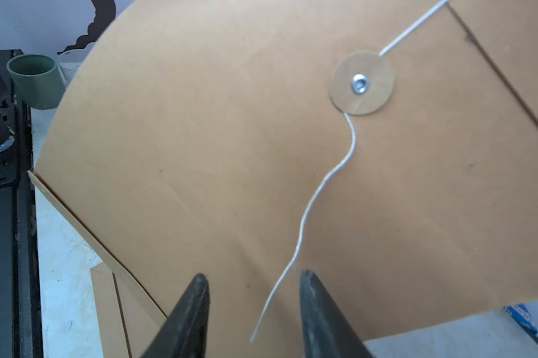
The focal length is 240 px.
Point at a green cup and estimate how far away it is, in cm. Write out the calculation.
Location: (34, 70)
Edge pixels: (16, 89), (60, 71)
Size in pixels = sqrt((60 - 16)^2 + (89 - 71)^2) = 48 px
Physical size ≈ 9.4 cm
Depth = focal length * physical size / size in pixels = 240 * 9.4 / 48 = 47.0 cm
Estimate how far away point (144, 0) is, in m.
0.133
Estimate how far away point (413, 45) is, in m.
0.091
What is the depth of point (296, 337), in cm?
13.7
